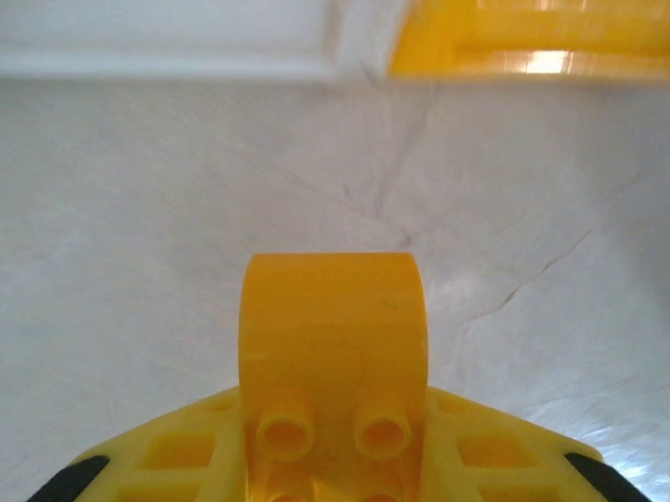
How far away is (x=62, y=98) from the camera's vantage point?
125mm

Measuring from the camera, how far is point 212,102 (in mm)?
133

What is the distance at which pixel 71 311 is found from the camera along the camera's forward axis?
0.14 metres

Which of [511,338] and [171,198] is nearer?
[171,198]

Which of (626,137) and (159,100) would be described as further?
(626,137)

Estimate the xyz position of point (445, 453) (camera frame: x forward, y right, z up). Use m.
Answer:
(0.063, 0.017, -0.031)

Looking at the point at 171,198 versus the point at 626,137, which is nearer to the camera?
the point at 171,198

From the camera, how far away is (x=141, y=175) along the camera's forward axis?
0.14m

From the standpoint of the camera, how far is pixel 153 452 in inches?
2.51

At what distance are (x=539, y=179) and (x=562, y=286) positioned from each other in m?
0.05

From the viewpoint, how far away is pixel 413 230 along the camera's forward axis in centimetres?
16.0

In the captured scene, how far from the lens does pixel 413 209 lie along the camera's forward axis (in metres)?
0.16

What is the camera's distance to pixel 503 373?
0.617ft

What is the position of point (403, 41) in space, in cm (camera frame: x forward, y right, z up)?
(10.2, 1.7, 5.1)

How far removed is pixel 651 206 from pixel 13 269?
9.72 inches

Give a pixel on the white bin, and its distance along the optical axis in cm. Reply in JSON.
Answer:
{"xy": [157, 31], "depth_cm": 9.4}

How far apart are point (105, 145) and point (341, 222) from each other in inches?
3.20

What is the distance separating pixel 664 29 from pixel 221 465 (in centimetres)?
15.4
